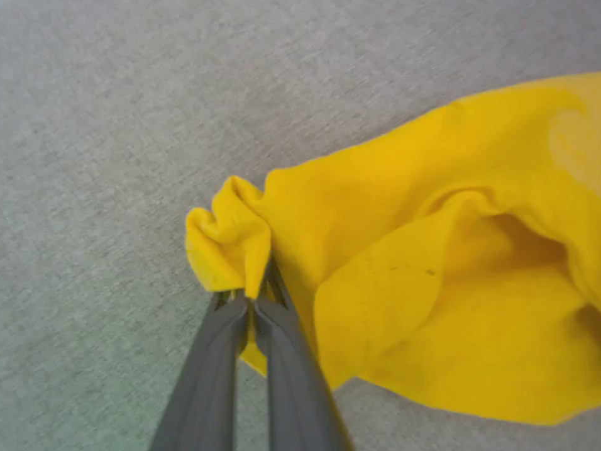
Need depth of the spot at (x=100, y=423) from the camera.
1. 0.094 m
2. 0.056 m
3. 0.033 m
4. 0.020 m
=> 1. 0.094 m
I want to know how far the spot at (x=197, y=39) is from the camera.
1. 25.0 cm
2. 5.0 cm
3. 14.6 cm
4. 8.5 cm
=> 3. 14.6 cm
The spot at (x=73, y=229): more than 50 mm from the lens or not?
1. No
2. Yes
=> 2. Yes
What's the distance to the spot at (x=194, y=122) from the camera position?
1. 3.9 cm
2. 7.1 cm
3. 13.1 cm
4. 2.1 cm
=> 3. 13.1 cm
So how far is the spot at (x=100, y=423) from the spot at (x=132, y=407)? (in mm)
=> 11 mm
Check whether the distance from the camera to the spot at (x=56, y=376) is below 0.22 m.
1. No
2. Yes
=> 2. Yes
